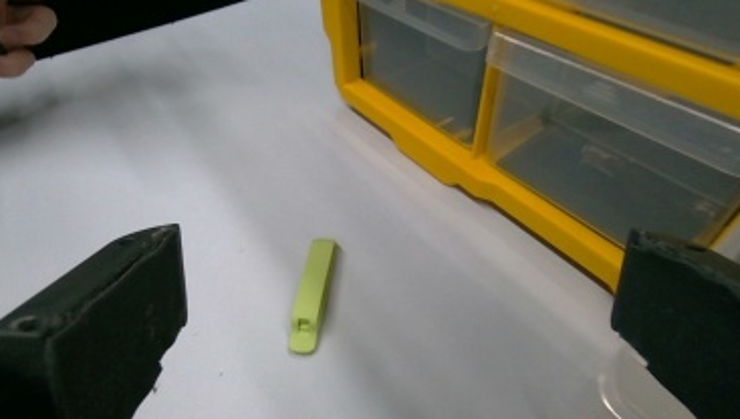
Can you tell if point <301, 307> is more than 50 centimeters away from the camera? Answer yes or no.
no
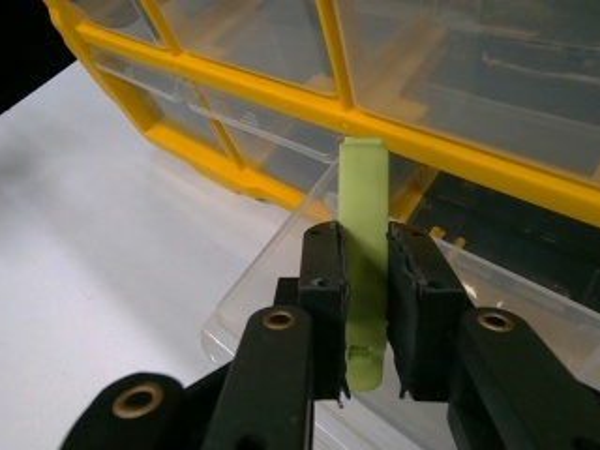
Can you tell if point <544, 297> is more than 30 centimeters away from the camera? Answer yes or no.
no
